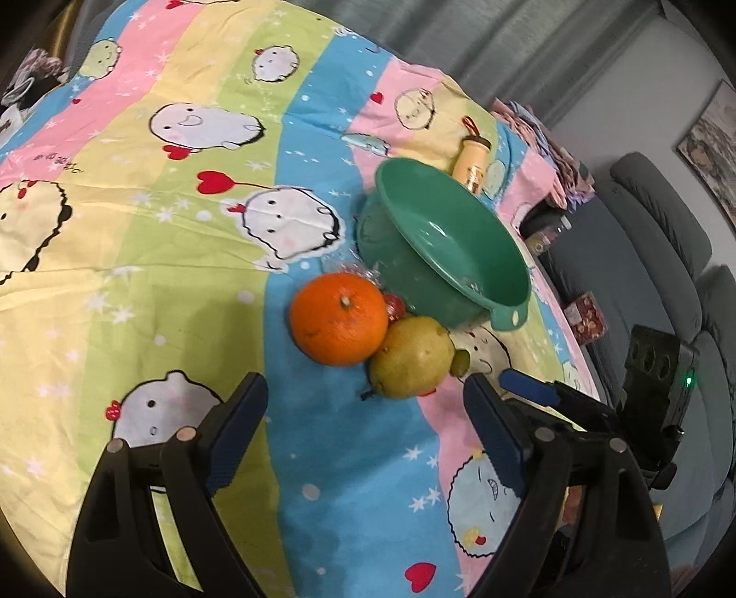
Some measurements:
the surface at (x=332, y=381) or the surface at (x=596, y=183) farther away = The surface at (x=596, y=183)
the surface at (x=182, y=138) depth value = 23.4 centimeters
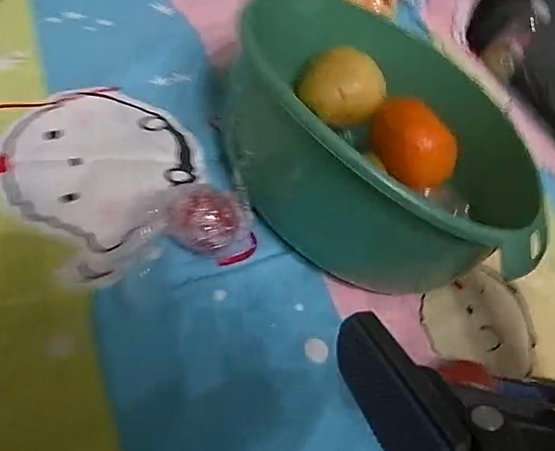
the surface at (x=111, y=112) or the surface at (x=85, y=180) farther away = The surface at (x=111, y=112)
the surface at (x=12, y=78) depth value = 22.8 centimeters
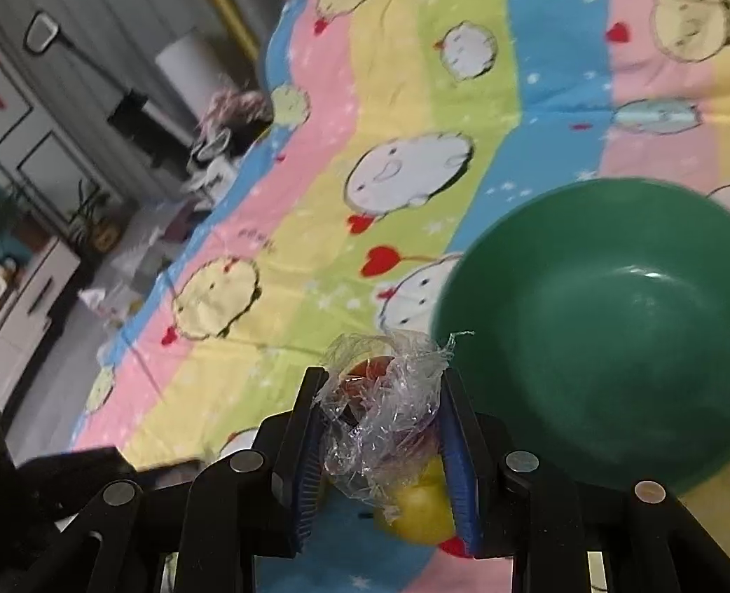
the surface at (x=76, y=236) or the surface at (x=637, y=269) farther away = The surface at (x=76, y=236)
the surface at (x=598, y=287) depth value = 28.4 centimeters
